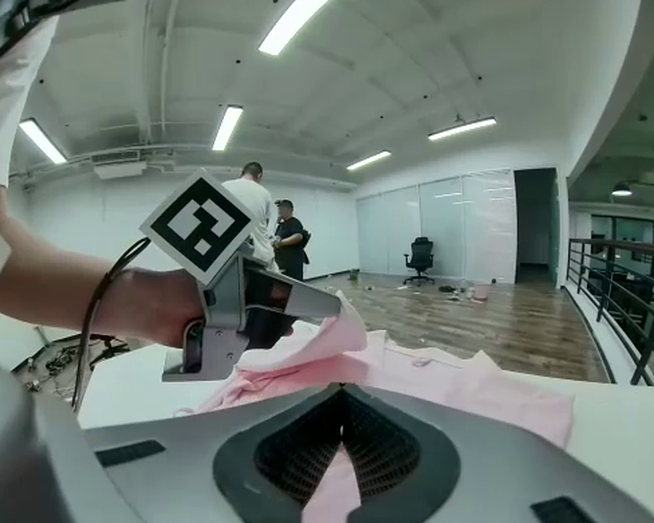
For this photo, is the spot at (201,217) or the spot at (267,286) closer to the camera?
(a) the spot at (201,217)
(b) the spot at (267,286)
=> a
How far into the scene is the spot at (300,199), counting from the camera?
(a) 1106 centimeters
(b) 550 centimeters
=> b
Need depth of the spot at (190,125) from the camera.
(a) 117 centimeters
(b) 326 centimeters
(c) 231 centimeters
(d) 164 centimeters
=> b
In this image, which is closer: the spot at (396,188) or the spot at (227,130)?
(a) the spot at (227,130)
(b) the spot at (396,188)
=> a
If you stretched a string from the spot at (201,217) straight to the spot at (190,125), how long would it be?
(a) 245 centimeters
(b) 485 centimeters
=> b
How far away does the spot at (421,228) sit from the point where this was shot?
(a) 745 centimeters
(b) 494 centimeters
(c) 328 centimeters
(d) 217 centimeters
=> b
